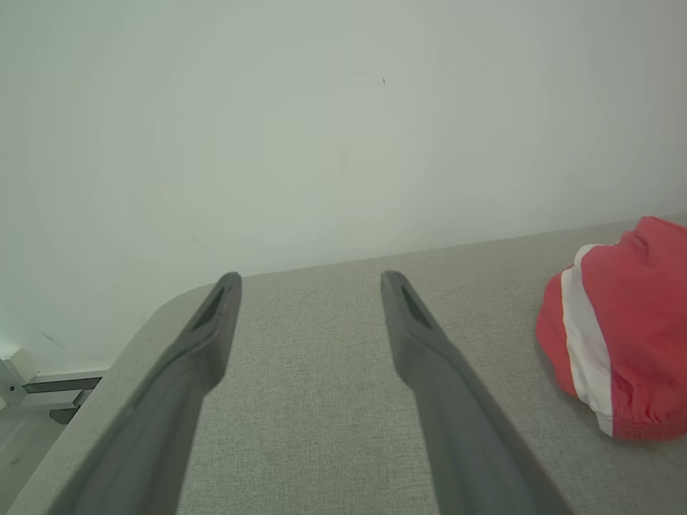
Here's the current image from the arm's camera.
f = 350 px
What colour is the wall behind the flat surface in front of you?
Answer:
Off-white
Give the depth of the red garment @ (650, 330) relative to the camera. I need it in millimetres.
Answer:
approximately 239 mm
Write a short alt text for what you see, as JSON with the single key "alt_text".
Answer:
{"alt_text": "Two gripper fingers above a grey surface, with a bundled red and white cloth item to the right and a plain wall behind."}
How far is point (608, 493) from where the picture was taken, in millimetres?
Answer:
approximately 220 mm
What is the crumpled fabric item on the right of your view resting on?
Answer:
It is resting on the flat grey surface.
